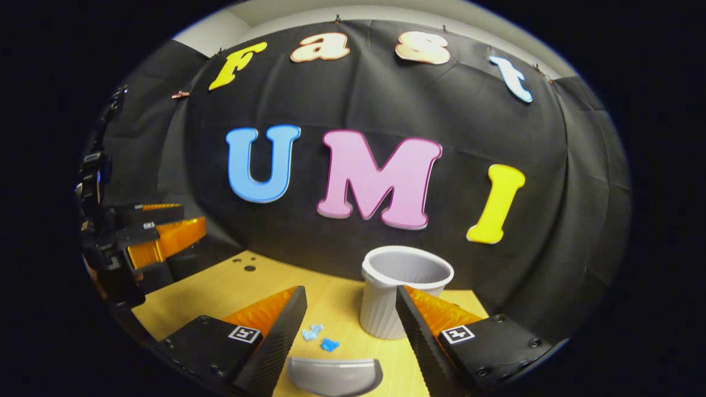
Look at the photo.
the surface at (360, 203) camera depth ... 0.569 m.
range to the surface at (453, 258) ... 0.563 m.
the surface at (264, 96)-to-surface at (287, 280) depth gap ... 0.130 m.
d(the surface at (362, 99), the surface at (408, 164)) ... 0.256 m.
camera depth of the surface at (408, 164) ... 0.509 m.
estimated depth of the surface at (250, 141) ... 0.568 m.
